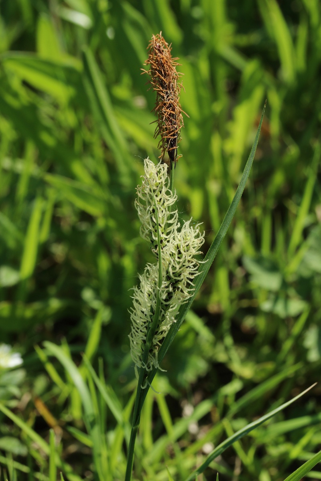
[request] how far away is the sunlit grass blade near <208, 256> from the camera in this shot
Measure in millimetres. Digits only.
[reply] 136
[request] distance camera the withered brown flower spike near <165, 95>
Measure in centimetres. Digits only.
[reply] 13
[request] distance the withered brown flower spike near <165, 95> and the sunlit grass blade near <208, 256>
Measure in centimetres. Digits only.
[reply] 3
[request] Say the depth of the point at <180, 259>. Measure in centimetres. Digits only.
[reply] 13
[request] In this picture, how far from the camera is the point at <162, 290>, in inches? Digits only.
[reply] 5
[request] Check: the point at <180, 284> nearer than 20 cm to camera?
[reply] yes
